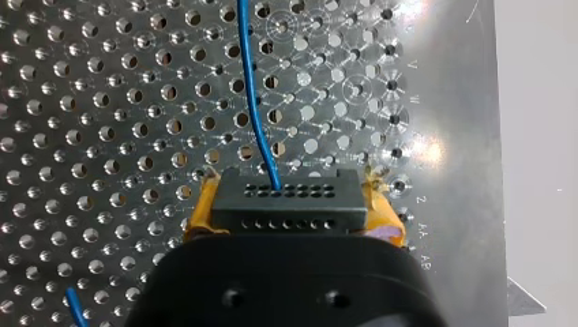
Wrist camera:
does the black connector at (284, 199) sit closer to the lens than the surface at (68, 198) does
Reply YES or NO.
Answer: YES
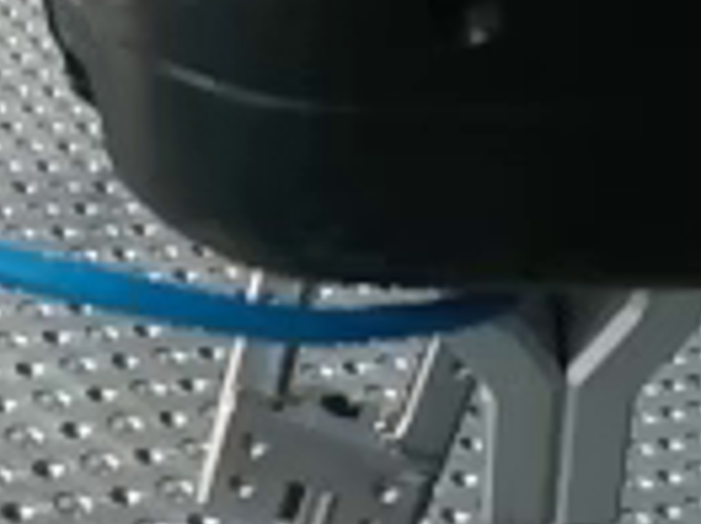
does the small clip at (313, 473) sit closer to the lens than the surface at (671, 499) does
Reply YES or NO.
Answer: YES
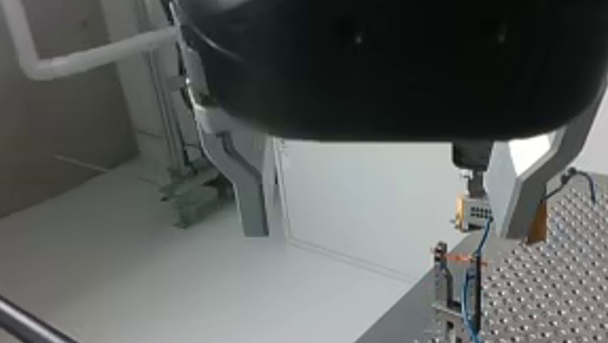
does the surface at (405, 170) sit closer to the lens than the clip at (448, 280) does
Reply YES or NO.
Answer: NO
